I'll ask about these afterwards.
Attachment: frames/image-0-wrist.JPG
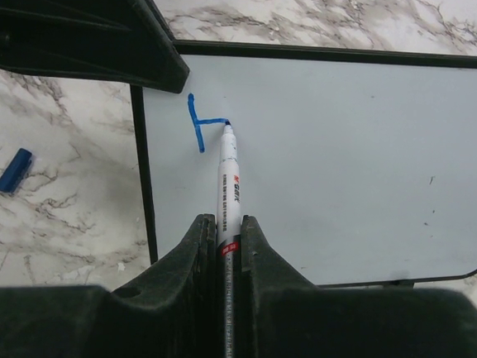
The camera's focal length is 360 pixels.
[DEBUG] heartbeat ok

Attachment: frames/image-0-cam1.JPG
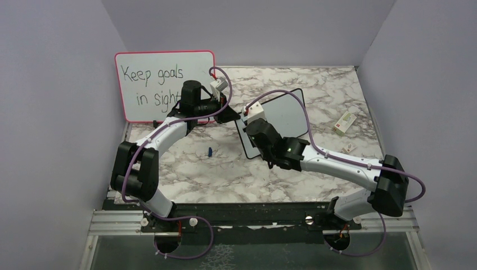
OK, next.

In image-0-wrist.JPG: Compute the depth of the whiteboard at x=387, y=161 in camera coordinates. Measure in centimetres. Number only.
22.4
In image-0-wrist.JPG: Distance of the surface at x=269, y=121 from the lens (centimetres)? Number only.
19.4
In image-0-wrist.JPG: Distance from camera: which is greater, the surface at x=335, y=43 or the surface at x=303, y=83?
surface at x=335, y=43
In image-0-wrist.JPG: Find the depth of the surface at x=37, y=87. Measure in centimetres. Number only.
33.9
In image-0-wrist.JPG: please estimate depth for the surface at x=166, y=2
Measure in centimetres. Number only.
38.6
